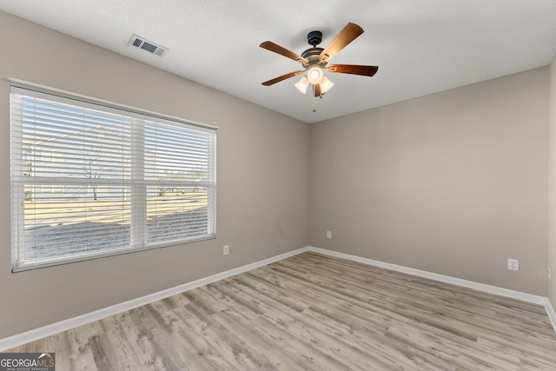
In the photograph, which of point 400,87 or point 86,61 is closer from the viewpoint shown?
point 86,61

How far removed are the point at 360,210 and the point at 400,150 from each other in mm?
1172

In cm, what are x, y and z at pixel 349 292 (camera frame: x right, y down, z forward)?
(88, 131, 287)

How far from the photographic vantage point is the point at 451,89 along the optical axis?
3.15m

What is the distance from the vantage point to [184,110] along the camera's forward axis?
9.59 ft

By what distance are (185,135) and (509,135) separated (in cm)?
392

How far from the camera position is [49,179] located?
79.7 inches

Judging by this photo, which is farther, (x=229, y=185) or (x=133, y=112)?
(x=229, y=185)

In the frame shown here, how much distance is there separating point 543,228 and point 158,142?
442 centimetres

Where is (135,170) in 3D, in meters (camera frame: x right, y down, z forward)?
(-1.54, -0.16, 2.53)

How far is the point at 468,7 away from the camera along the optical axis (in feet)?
5.73

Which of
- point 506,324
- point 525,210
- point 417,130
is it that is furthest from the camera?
point 417,130

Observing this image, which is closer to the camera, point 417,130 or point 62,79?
point 62,79

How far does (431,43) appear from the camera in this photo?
2.18 m

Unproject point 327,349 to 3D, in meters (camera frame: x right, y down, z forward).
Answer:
(0.40, 1.30, 1.86)

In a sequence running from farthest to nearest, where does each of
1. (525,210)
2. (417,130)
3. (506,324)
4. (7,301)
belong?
(417,130) > (525,210) > (506,324) > (7,301)

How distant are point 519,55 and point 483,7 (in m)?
1.08

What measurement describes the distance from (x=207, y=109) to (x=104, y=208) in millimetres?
1687

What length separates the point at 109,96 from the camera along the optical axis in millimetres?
2340

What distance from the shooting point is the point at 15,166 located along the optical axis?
1.90 metres

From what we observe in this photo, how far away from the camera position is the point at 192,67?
265 centimetres

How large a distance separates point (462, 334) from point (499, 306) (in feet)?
3.04

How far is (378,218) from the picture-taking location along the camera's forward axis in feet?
12.6
